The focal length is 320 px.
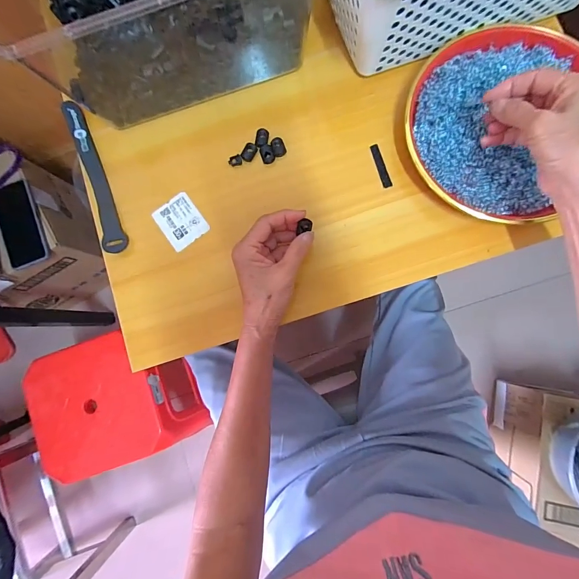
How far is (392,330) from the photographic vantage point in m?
0.572

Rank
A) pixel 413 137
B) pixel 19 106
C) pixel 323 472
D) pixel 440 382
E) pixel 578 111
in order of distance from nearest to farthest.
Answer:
1. pixel 578 111
2. pixel 413 137
3. pixel 323 472
4. pixel 440 382
5. pixel 19 106

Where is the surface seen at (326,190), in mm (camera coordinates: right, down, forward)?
(43, -117, 381)

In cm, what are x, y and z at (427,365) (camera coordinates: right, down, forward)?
(21.2, 11.8, 49.9)

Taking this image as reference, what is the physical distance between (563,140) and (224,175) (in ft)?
1.060

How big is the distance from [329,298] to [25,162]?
27.65 inches

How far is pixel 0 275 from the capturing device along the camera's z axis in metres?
0.607

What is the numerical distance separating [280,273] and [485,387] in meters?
0.765

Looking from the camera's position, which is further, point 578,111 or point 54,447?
point 54,447

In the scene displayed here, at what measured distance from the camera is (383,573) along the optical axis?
0.756ft

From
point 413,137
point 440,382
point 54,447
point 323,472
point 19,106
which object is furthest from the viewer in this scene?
point 19,106

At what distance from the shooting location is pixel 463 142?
354 millimetres

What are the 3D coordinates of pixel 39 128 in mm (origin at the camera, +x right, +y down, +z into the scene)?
(-589, -379, 759)

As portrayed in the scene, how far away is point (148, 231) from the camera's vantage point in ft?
1.276

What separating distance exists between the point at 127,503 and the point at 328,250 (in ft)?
3.250

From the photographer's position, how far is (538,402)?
662 millimetres

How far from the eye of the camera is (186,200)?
0.388 m

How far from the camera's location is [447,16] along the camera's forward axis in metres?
0.333

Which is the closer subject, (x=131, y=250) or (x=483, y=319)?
(x=131, y=250)

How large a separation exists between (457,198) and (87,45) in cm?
46.2

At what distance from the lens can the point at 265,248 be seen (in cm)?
35.0

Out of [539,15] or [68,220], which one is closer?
[539,15]

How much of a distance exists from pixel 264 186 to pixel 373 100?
165 millimetres
